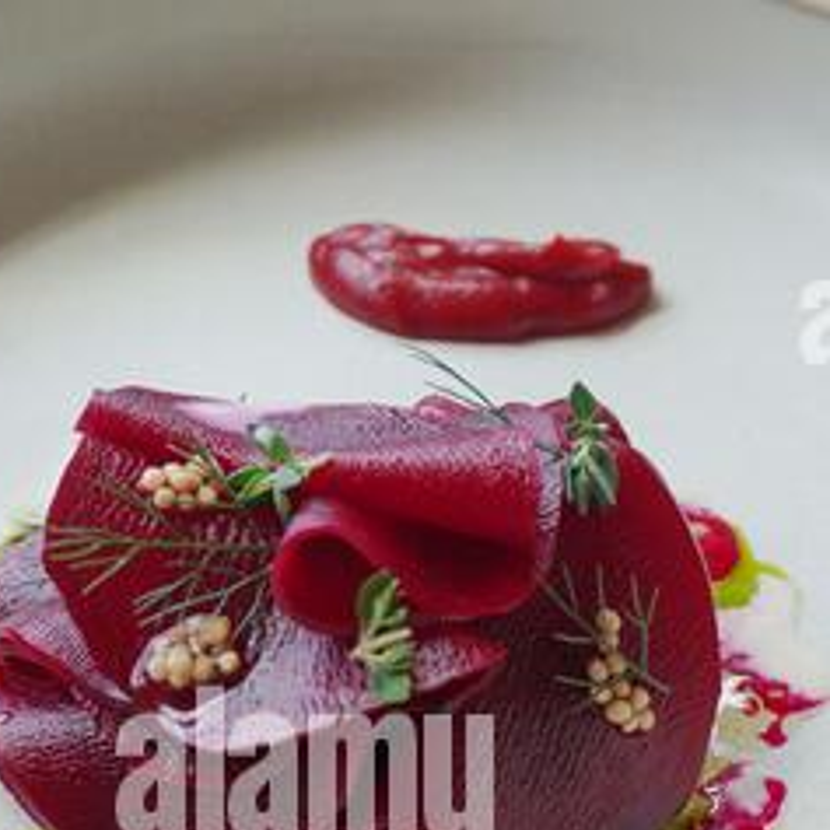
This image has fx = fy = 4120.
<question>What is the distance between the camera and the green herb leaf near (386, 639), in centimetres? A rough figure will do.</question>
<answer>Maybe 53 cm.</answer>
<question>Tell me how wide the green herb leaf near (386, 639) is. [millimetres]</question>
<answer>I'd say 7 mm.</answer>
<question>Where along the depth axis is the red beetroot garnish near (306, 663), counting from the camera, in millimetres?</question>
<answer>Close to 538 mm.</answer>
